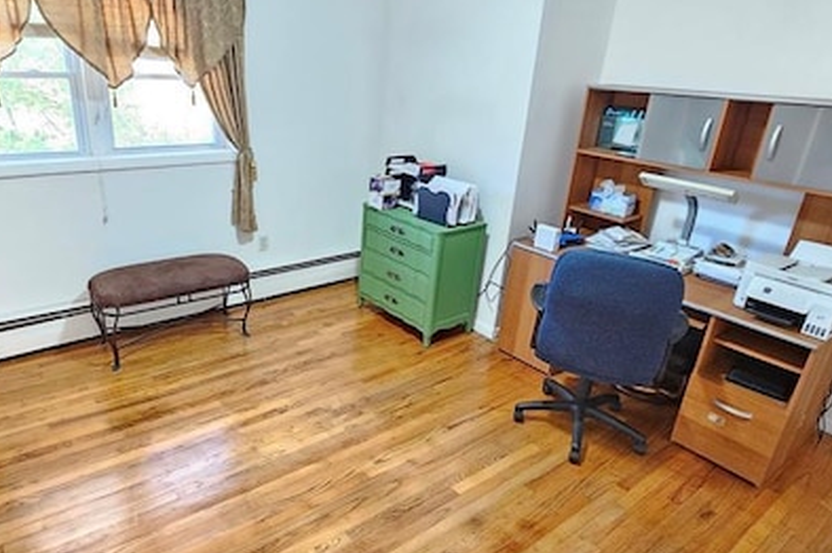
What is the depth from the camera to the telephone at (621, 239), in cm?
303.7
